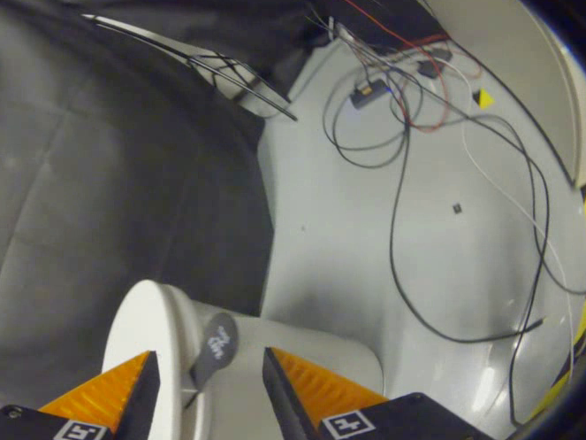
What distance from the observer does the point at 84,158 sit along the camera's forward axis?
0.430 m

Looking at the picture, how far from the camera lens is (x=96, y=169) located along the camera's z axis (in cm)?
44.5

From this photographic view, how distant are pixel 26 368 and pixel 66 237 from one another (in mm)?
351

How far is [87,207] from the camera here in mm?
427

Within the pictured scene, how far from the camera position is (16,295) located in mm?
312

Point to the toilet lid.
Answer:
[148,344]

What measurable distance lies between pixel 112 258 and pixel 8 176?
29.9cm

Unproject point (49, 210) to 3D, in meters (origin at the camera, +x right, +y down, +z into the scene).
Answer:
(-0.437, -0.025, 0.378)

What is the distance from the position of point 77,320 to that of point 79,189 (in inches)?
11.73

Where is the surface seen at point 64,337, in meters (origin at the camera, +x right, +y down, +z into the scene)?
(-0.417, 0.267, 0.367)

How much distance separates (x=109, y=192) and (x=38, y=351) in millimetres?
412

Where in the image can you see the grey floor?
(338, 239)

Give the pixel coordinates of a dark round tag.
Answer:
(215, 344)

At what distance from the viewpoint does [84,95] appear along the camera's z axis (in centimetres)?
43.2

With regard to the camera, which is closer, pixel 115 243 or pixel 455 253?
pixel 455 253

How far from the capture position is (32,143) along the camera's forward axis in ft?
1.198

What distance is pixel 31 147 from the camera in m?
0.364

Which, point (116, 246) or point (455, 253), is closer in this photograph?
point (455, 253)

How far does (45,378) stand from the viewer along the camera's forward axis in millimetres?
321
